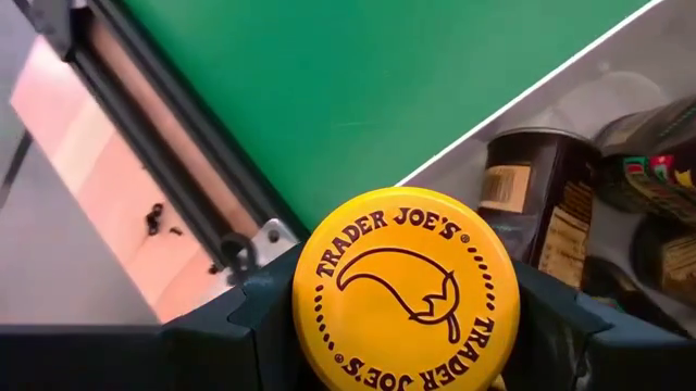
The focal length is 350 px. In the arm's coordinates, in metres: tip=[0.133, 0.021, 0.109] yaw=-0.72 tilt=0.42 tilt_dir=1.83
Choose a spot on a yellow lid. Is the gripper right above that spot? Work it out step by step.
Yellow lid: pixel (405, 292)
Spot straight below the gripper: (434, 208)
Gap right in the image ~ 0.014 m (measured parallel to the ground, though from here the point appears left of the landing spot)
Gap up in the image ~ 0.005 m (measured parallel to the ground, though from here the point appears below the landing spot)
Image right, in the arm's axes = (cos(yaw), sin(yaw)) = (cos(-0.72), sin(-0.72)) = (0.752, -0.659)
Image up, in the arm's axes = (-sin(yaw), cos(yaw)) = (0.659, 0.752)
Move = gap right * image right + gap up * image up = 0.014 * (0.752, -0.659) + 0.005 * (0.659, 0.752) = (0.014, -0.005) m
Goal = tip + move = (0.133, 0.021) + (0.014, -0.005) = (0.147, 0.016) m
Distance to move = sqrt(0.014**2 + (-0.005)**2) = 0.015 m
Lined up (within 0.02 m)? 0.015 < 0.02, so yes
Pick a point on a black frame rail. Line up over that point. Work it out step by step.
Black frame rail: pixel (160, 143)
Spot straight below the gripper: (434, 208)
Gap right in the image ~ -0.213 m
Gap up in the image ~ 0.044 m
Image right, in the arm's axes = (cos(yaw), sin(yaw)) = (cos(-0.72), sin(-0.72)) = (0.752, -0.659)
Image up, in the arm's axes = (-sin(yaw), cos(yaw)) = (0.659, 0.752)
Move = gap right * image right + gap up * image up = -0.213 * (0.752, -0.659) + 0.044 * (0.659, 0.752) = (-0.131, 0.173) m
Goal = tip + move = (0.133, 0.021) + (-0.131, 0.173) = (0.002, 0.194) m
Distance to move = sqrt((-0.131)**2 + 0.173**2) = 0.217 m
Lined up before the move (within 0.02 m)? 0.217 >= 0.02, so no
